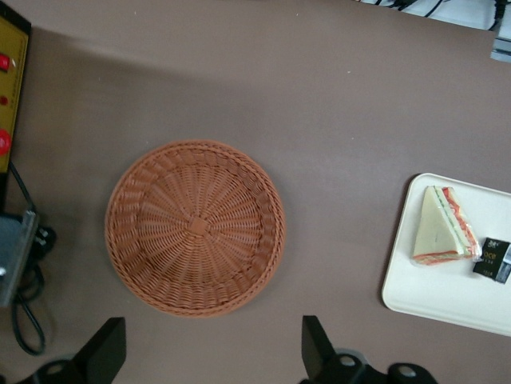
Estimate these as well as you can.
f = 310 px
Operator: Toward the reddish-brown wicker basket near <196, 226>: must the tray near <445, 292> shift left or right in the frame?
Robot: left
Operator: When the sandwich is moved to the reddish-brown wicker basket near <196, 226>, does it go right or left in the photo?
Robot: left
Operator: Tell me whether the reddish-brown wicker basket near <196, 226> needs to go down or up in the image to reach the tray near <445, 292>.
Robot: down
Operator: Is the reddish-brown wicker basket near <196, 226> too wide for the fingers, given they open to 0.2 m?
Robot: yes
